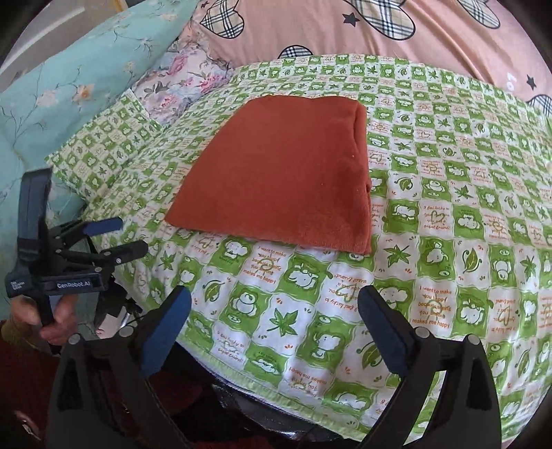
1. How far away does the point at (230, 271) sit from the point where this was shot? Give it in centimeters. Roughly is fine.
21 cm
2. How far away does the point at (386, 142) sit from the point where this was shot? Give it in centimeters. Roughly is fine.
28 cm
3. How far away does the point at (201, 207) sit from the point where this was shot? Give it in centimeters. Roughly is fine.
24 cm
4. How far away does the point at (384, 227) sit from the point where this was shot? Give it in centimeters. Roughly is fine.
21 cm
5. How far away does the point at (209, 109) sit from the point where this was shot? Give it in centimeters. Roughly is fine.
54 cm
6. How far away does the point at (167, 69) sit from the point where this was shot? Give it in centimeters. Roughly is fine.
53 cm
